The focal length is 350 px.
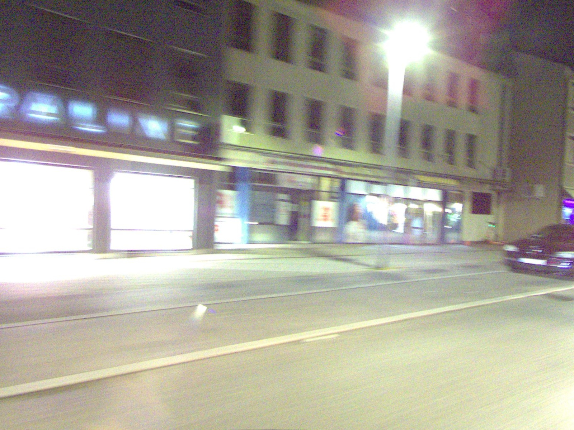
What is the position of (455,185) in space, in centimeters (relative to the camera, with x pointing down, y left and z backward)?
(-158, -926, -1991)

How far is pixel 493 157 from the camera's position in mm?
21590

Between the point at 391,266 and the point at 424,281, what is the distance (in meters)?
1.93

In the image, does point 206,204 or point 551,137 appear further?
point 551,137

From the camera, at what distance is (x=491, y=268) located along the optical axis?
1061 centimetres

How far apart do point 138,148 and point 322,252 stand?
22.7ft

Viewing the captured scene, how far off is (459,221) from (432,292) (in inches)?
598

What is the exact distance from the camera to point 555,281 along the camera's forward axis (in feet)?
29.6

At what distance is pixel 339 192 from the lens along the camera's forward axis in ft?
53.3

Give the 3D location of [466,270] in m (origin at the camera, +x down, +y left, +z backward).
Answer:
(1.50, -5.06, -10.18)

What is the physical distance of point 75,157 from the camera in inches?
366

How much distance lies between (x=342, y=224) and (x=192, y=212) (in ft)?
25.2

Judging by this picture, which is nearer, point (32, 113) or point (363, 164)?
point (32, 113)

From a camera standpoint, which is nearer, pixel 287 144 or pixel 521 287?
pixel 521 287

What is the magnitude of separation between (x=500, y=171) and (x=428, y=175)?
721 cm

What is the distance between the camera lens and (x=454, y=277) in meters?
8.94

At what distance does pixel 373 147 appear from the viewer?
17.7 metres

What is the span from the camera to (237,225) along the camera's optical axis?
13.8 meters

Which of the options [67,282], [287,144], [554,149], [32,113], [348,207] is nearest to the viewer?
[67,282]

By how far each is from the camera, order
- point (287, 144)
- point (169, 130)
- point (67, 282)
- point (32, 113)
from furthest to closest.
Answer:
point (287, 144), point (169, 130), point (32, 113), point (67, 282)

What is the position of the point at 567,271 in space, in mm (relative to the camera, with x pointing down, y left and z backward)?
(1426, -7349, -9592)

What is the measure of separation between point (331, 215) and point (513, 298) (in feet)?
31.3

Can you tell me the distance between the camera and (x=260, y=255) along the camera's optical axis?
1133 centimetres
